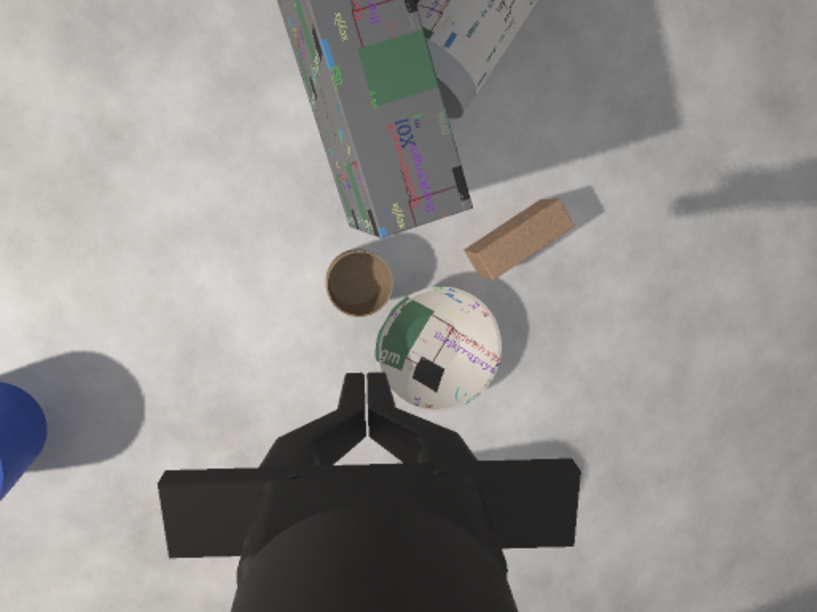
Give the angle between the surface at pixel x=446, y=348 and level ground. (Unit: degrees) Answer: Approximately 0°
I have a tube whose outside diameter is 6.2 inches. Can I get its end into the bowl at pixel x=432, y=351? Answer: No
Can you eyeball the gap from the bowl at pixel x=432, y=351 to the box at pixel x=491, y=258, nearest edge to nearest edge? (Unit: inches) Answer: Approximately 0.6 inches
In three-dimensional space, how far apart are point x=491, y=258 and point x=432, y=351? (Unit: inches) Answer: Approximately 3.3 inches
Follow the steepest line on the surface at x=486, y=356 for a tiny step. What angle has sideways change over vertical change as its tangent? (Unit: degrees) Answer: Approximately 45°
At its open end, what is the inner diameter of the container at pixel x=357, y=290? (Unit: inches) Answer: Approximately 1.7 inches
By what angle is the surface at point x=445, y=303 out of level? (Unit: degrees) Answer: Approximately 42°
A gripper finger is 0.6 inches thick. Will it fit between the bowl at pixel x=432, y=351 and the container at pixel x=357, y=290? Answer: No
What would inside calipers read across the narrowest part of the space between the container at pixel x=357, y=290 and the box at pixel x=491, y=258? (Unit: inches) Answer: Approximately 2.4 inches
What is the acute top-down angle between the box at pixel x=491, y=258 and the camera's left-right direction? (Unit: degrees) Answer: Approximately 32°
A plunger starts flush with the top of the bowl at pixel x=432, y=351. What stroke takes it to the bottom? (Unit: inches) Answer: Approximately 0.8 inches
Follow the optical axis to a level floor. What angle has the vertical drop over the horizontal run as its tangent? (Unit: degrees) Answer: Approximately 74°
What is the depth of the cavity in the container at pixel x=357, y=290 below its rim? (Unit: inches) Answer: Approximately 1.2 inches
